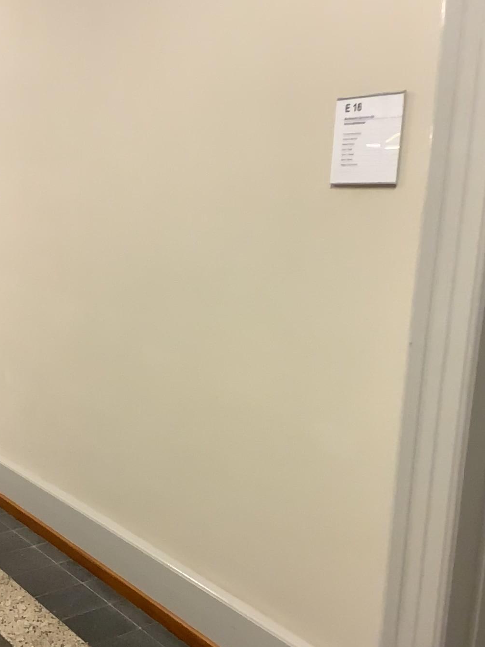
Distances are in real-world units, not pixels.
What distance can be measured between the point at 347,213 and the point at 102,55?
131 centimetres

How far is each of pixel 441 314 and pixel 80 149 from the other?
174 cm

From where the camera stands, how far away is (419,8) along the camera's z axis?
5.89ft

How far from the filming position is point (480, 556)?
1886mm

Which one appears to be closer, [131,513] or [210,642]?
[210,642]

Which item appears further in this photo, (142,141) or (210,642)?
(142,141)

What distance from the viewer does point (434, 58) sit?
177cm

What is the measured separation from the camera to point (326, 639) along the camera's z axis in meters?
2.11

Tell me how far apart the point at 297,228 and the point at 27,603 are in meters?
1.66

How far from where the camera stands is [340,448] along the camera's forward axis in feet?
6.70

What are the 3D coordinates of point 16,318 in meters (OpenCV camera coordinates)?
(-1.02, -0.02, 3.46)

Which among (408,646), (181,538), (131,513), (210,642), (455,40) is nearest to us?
(455,40)

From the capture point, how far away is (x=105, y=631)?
8.30 ft

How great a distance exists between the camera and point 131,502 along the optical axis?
9.38ft

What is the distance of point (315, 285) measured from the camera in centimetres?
208

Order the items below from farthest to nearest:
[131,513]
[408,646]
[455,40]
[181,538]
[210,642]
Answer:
[131,513], [181,538], [210,642], [408,646], [455,40]

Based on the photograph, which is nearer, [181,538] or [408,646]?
[408,646]

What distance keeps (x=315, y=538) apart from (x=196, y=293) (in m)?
0.86

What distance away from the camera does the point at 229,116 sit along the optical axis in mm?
2307

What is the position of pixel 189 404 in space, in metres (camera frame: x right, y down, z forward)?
(-0.18, 0.27, 2.54)

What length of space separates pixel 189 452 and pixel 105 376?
55 centimetres

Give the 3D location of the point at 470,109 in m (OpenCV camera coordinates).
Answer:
(0.49, -0.46, 1.66)

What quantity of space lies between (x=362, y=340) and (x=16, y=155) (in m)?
2.05
